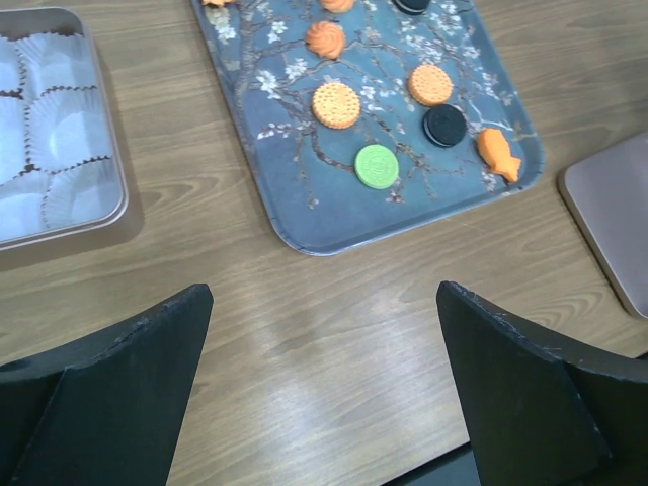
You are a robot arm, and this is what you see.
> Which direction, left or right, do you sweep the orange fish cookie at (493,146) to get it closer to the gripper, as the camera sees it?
Left.
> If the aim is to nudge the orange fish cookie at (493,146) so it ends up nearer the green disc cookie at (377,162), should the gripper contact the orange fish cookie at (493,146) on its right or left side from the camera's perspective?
Right.
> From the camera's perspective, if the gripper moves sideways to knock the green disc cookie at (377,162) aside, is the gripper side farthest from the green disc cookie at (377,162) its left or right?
Left.
